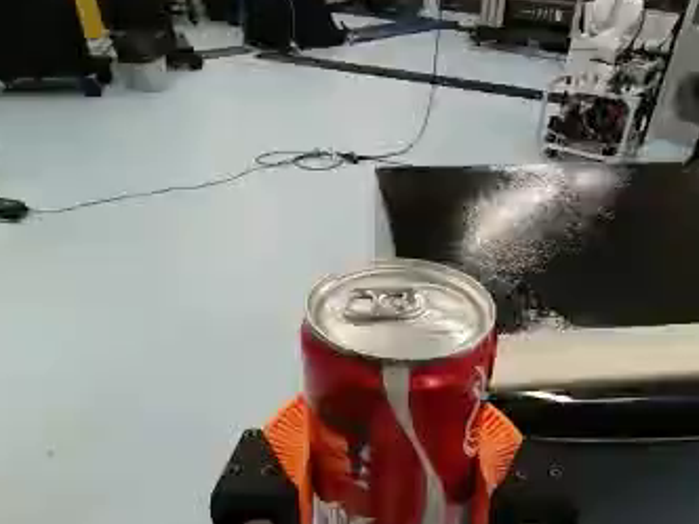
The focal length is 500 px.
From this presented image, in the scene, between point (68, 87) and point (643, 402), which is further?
point (68, 87)

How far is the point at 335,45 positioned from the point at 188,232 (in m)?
4.225

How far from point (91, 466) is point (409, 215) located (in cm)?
105.9

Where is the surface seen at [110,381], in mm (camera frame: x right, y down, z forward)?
(-656, 339, 1429)

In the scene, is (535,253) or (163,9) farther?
(163,9)

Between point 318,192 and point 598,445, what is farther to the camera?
point 318,192

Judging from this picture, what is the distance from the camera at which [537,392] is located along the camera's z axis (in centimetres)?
31.4

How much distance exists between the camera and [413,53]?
551.9 centimetres

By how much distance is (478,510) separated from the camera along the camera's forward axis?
15.5 centimetres

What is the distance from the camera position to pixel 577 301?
0.400m

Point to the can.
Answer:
(386, 432)

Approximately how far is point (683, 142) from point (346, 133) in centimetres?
220.3

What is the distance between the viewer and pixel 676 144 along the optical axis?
3252 mm

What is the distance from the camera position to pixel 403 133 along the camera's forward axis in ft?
10.953

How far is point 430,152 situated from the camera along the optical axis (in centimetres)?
303.6

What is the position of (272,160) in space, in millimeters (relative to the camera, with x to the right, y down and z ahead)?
(-410, -533, 2915)

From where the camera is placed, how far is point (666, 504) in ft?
1.097

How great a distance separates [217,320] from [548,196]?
1.292 meters
